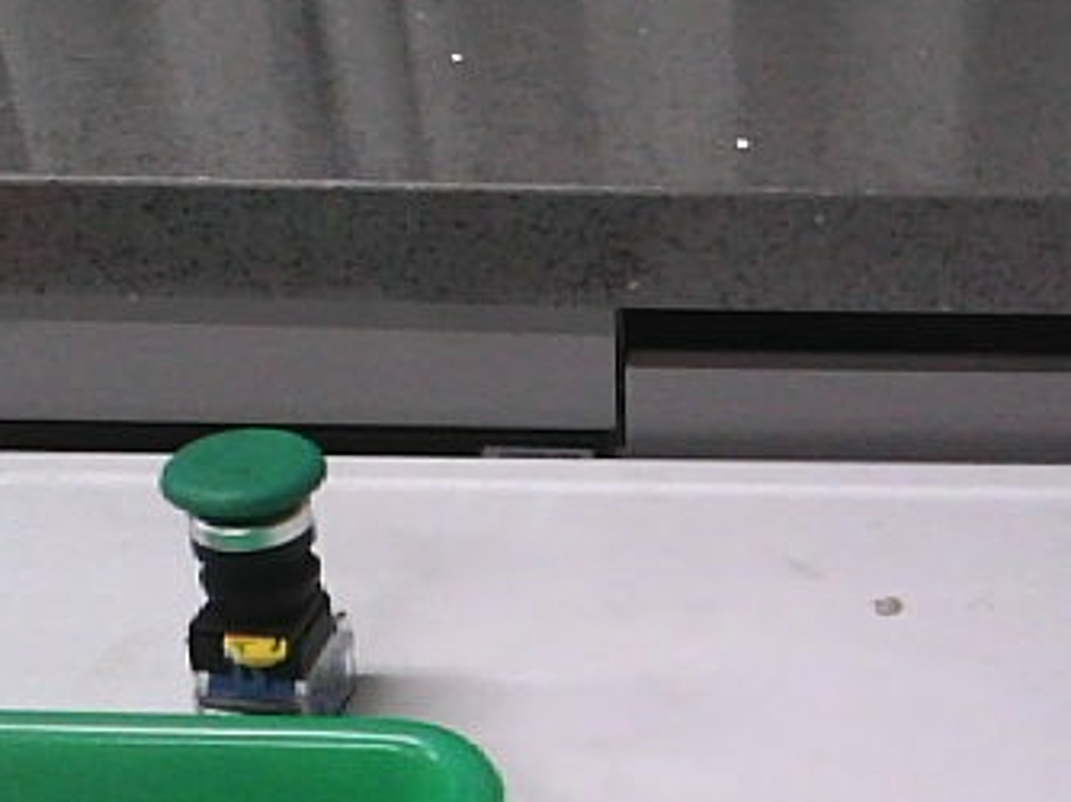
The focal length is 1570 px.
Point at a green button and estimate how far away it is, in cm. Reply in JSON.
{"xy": [254, 473], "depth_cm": 37.5}
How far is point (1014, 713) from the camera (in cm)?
42.2
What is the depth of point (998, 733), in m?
0.414
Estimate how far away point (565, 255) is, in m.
0.500
